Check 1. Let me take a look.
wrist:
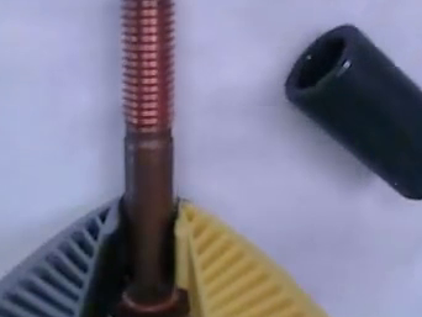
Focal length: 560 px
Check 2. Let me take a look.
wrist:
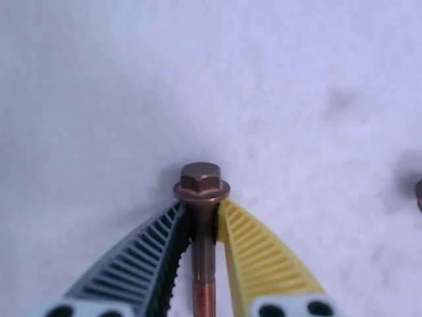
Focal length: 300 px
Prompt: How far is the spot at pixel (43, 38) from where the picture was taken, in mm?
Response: 107 millimetres.

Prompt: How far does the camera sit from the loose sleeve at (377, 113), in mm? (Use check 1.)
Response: 111 millimetres.

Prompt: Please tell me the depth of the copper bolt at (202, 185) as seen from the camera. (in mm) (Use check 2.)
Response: 109 millimetres.

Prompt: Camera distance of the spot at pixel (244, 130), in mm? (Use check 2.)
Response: 117 millimetres.

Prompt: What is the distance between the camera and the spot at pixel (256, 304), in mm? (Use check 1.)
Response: 102 millimetres.

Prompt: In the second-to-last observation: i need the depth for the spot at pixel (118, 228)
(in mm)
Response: 117 millimetres.

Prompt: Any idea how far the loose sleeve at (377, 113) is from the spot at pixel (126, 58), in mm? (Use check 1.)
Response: 51 millimetres.

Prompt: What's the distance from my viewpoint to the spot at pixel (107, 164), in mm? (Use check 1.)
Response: 123 millimetres.

